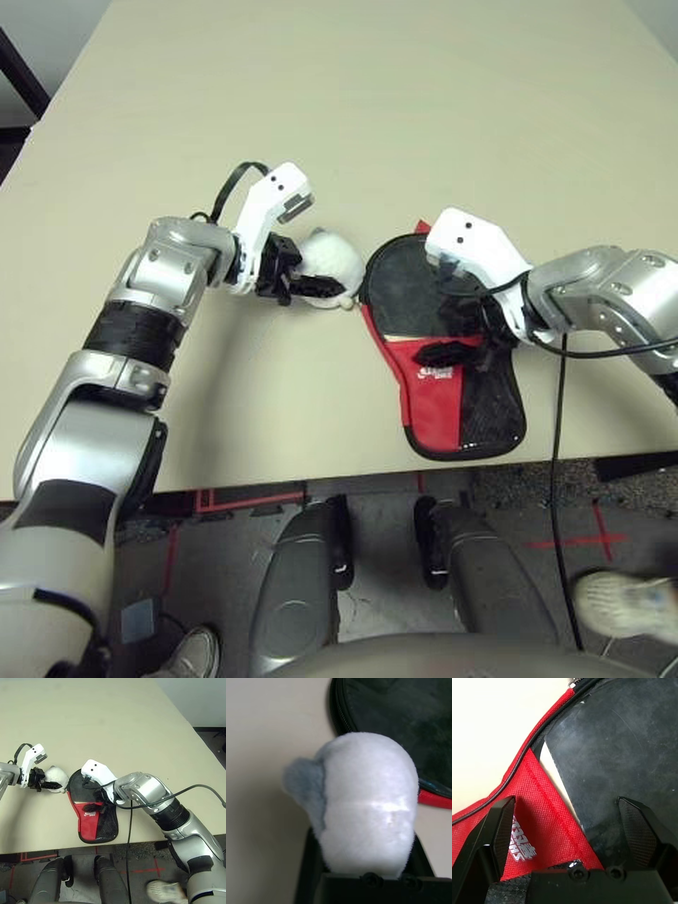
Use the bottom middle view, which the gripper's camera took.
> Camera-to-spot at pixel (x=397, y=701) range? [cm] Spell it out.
nineteen centimetres
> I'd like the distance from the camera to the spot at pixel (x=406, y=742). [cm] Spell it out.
eighteen centimetres
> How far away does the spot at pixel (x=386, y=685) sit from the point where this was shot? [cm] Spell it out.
twenty centimetres
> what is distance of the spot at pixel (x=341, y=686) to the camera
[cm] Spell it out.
eighteen centimetres
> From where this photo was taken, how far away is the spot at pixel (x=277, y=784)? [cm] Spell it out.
fifteen centimetres
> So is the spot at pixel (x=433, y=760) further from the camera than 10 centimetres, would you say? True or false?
true
